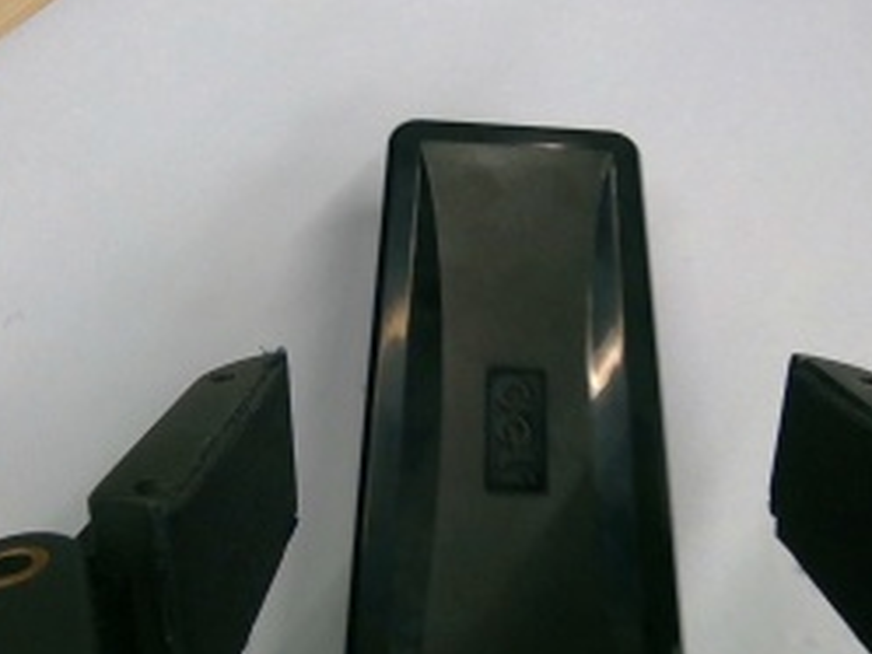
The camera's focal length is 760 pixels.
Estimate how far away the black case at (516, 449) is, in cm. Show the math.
True span ~ 4.8 cm
Edges: (365, 449), (663, 449)
Span in the image = 663 - 365 = 298 px
Distance = focal length * true span / span in the image = 760 * 4.8 / 298 = 12.2 cm
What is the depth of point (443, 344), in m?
0.128
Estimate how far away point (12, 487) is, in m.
0.143
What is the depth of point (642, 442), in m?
0.123
